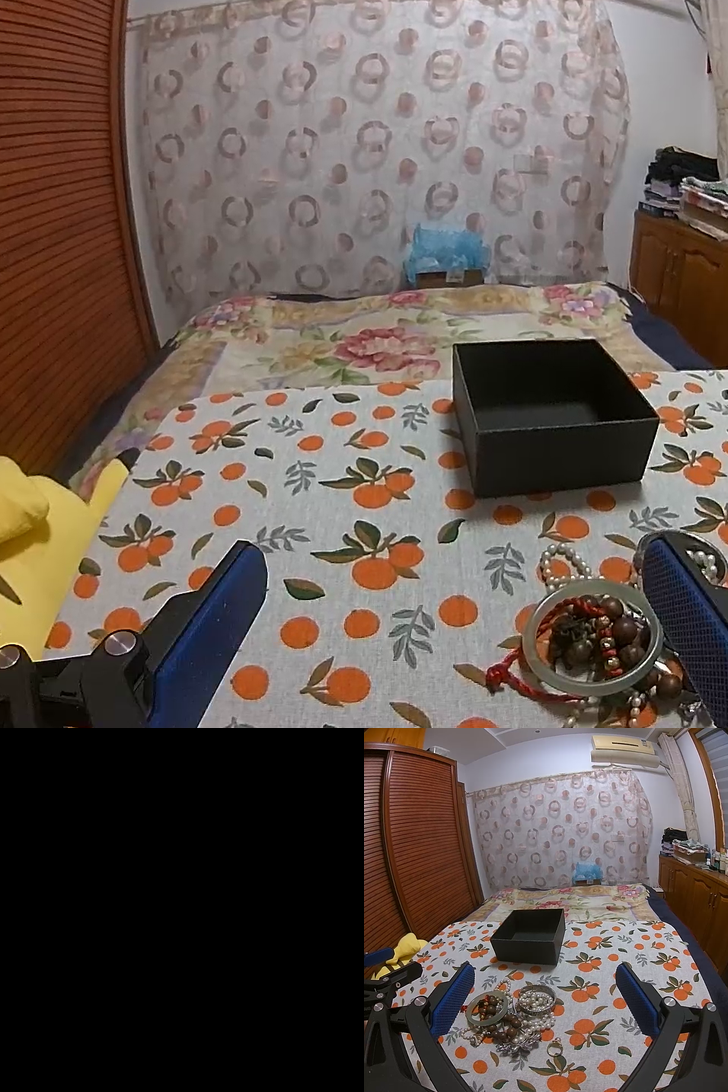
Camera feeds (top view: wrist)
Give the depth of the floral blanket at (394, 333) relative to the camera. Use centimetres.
131.7 centimetres
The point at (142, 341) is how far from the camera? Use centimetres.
126.9 centimetres
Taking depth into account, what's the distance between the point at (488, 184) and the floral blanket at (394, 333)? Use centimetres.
115.0 centimetres
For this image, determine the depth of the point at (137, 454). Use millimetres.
742 millimetres
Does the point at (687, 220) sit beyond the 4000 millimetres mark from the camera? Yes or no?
no
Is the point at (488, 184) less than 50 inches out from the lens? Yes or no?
no
